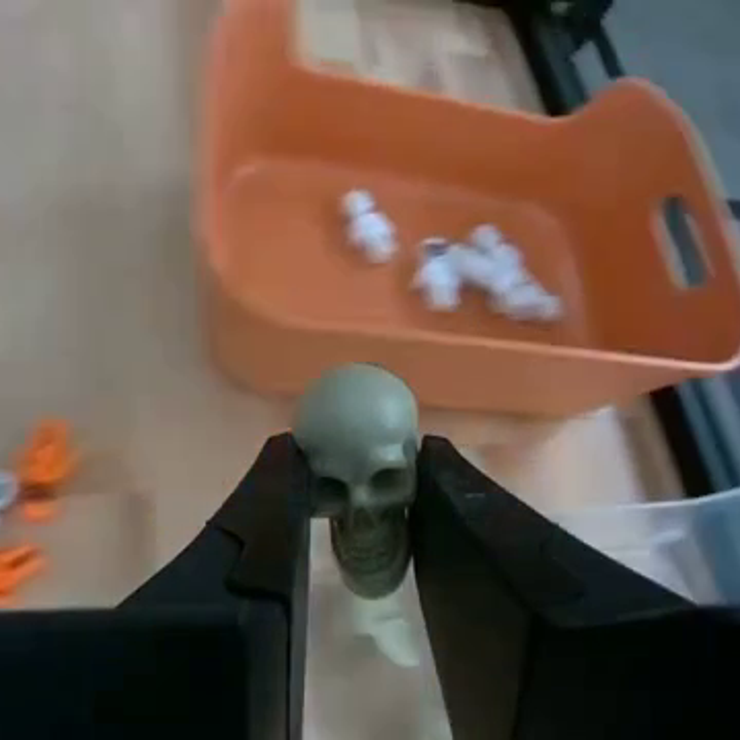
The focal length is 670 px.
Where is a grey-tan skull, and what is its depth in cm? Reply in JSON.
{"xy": [354, 424], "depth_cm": 9.7}
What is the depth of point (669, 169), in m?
0.287
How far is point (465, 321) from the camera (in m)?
0.298
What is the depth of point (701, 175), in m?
0.276
